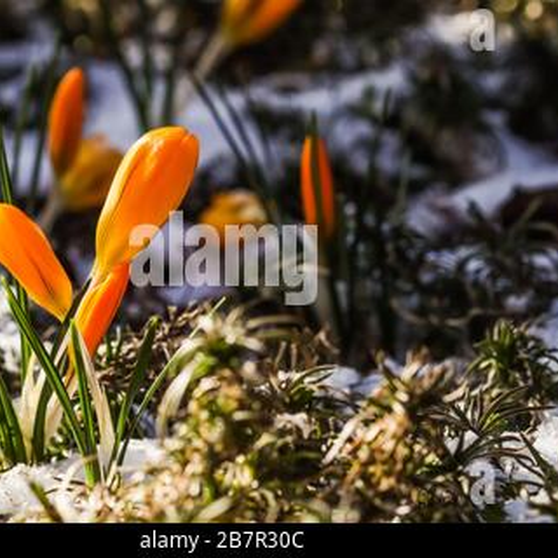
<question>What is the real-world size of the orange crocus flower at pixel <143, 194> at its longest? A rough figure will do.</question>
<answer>It measures roughly 4 cm.</answer>
